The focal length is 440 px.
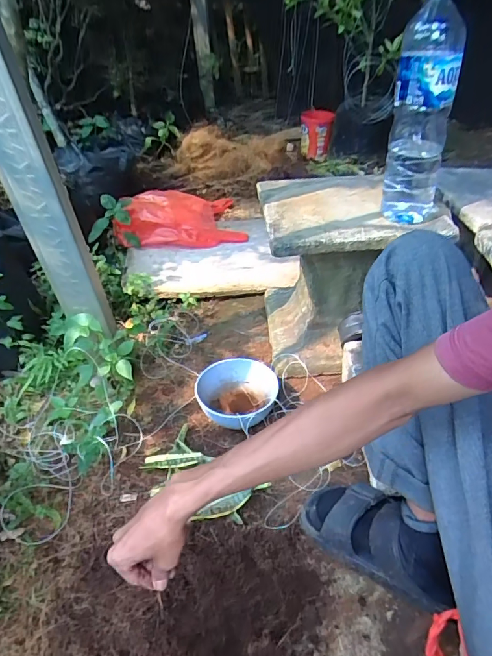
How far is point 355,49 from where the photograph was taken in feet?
4.748

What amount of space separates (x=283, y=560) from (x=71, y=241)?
1.917ft

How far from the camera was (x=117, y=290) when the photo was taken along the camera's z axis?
1148 millimetres

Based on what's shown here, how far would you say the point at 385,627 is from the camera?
52.7 centimetres

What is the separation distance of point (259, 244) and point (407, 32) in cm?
72.4

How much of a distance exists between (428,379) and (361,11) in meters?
1.446

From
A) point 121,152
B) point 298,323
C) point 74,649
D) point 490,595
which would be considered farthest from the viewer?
point 121,152

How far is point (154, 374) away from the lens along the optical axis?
0.916 metres

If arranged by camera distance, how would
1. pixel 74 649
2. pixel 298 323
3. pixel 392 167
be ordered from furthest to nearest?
pixel 298 323
pixel 392 167
pixel 74 649

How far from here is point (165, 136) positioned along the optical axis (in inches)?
70.85

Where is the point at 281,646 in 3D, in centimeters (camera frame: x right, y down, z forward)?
(4.2, 38.3, 48.9)

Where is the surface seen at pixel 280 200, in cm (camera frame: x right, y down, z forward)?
(6.6, -23.6, 84.4)

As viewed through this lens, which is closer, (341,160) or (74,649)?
(74,649)

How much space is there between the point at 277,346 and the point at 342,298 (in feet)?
0.539

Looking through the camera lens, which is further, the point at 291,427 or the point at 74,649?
the point at 74,649

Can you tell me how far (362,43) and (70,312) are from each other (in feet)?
4.148

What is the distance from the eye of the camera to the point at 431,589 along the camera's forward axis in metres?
0.503

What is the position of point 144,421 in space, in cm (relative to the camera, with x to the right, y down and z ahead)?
(-18.8, 17.6, 81.6)

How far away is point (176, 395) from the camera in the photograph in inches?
33.81

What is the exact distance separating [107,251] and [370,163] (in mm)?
1018

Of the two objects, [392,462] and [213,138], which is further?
[213,138]

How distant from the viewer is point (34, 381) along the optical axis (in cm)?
88.8

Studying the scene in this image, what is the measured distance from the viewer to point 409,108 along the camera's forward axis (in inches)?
25.48
